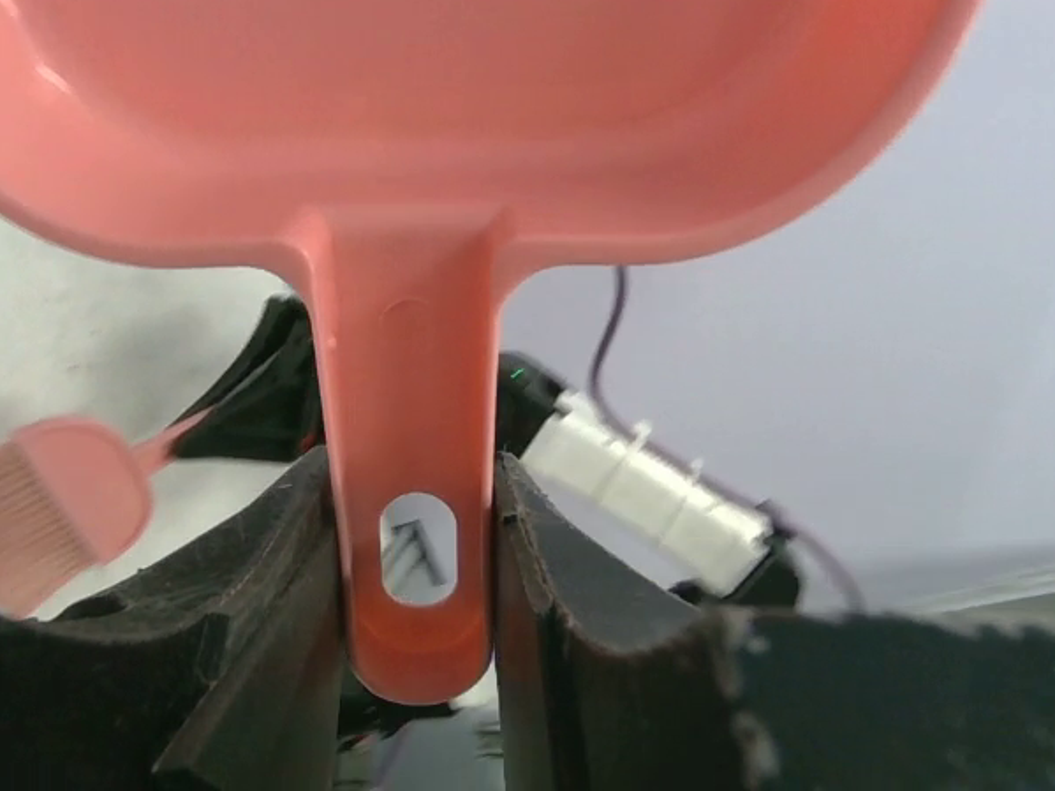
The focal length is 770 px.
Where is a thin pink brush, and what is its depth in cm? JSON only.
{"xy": [34, 513], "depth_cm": 49.3}
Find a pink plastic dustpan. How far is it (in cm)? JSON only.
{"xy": [398, 122], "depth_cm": 11.6}
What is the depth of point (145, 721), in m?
0.05
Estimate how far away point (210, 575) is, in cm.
8.4
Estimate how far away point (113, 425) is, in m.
0.58
